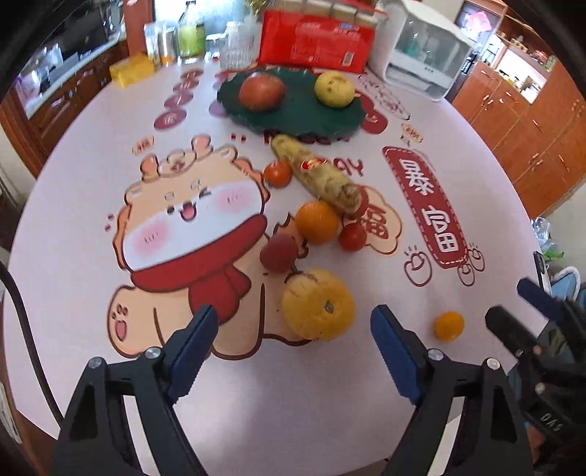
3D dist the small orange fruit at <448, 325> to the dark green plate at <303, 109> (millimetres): 353
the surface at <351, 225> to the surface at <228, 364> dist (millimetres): 165
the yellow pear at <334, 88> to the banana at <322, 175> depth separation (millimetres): 86
